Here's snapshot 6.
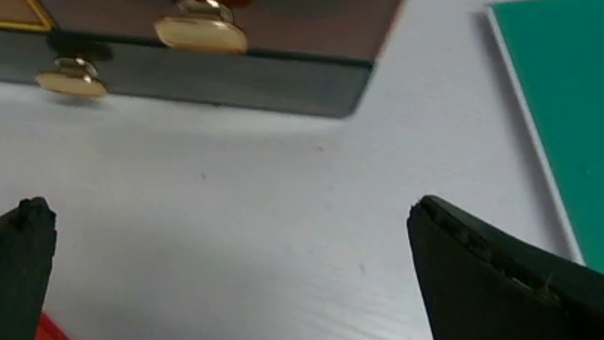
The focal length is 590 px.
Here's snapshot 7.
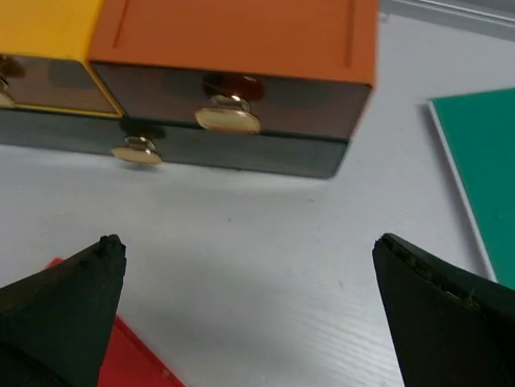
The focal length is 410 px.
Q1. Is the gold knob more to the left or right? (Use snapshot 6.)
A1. left

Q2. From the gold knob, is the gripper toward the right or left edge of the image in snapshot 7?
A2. right

